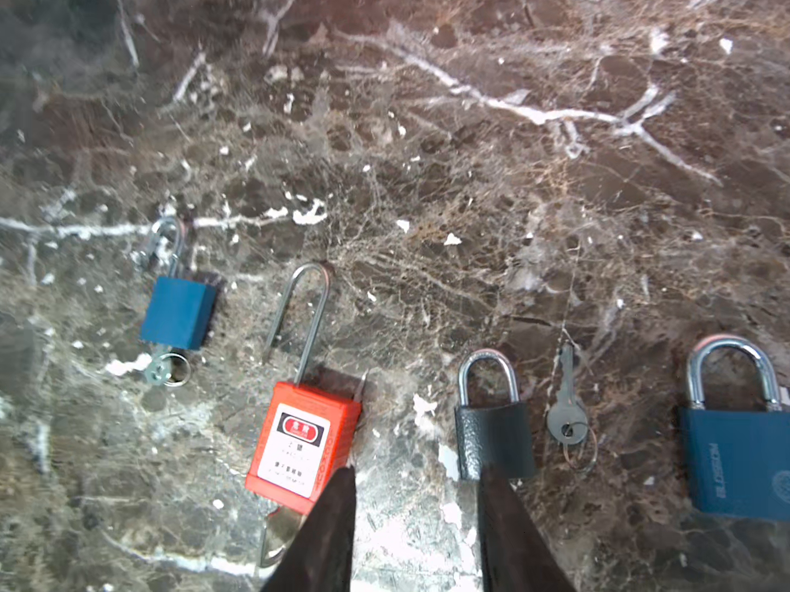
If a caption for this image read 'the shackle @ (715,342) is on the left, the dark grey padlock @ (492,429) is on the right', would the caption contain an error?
Yes

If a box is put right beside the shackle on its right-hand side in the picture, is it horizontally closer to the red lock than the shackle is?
No

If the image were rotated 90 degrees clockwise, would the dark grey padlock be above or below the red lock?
Below

